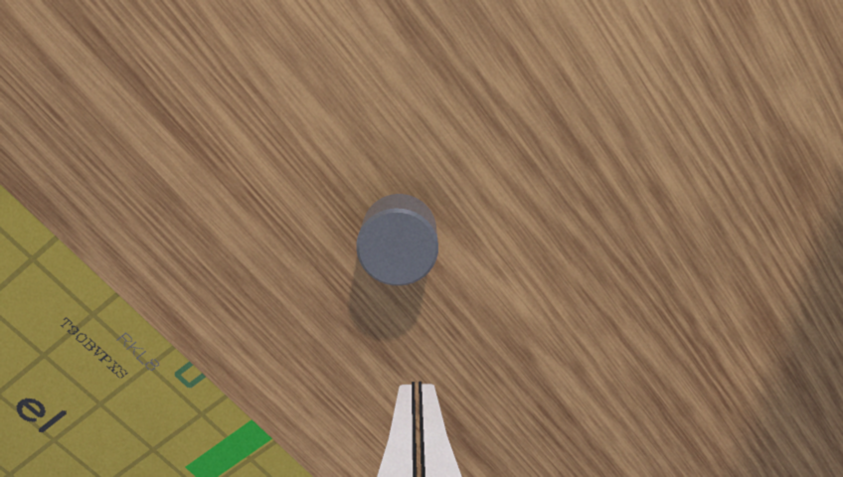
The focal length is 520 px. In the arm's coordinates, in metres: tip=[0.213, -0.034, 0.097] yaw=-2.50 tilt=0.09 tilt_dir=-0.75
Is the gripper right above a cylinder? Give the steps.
Cylinder: pixel (398, 240)
Where the gripper would land: (417, 265)
Gap right in the picture ≈ -0.005 m
Gap up in the picture ≈ 0.016 m
Picture right, in the arm's axes = (cos(yaw), sin(yaw)) = (cos(-2.50), sin(-2.50)) = (-0.801, -0.598)
Picture up, in the arm's axes = (-sin(yaw), cos(yaw)) = (0.598, -0.801)
Move = gap right × picture right + gap up × picture up = -0.005 × (-0.801, -0.598) + 0.016 × (0.598, -0.801) = (0.014, -0.010) m
Target = tip + move = (0.213, -0.034) + (0.014, -0.010) = (0.227, -0.044) m
Length of the move = √(0.014² + (-0.010)²) = 0.017 m
Lined up (within 0.02 m)? 0.017 < 0.02, so yes
